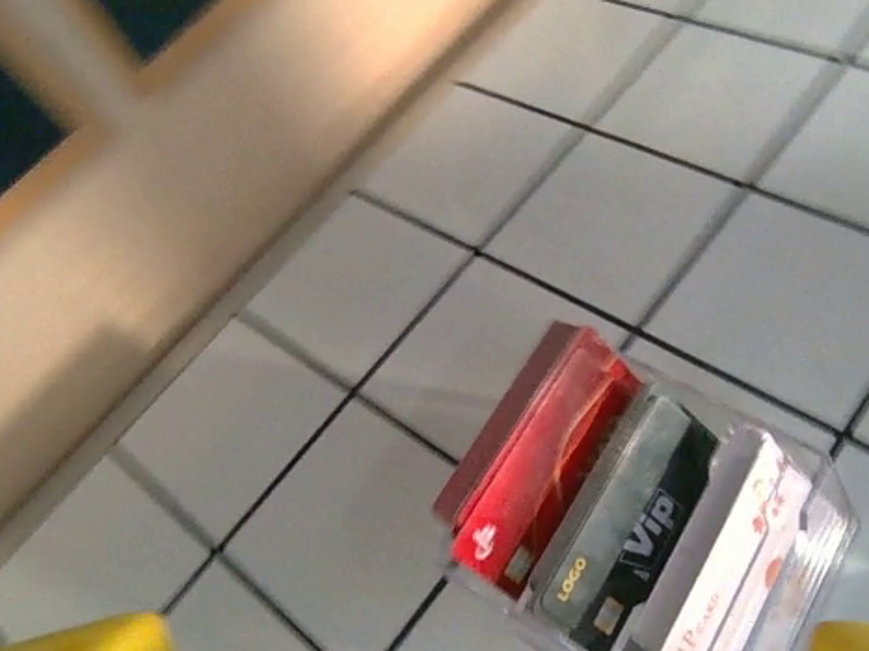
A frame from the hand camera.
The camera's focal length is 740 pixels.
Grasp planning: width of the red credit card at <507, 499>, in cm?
Around 4.0 cm.
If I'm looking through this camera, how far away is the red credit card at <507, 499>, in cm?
Around 24.9 cm.
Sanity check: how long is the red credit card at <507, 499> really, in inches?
Around 3.7 in.
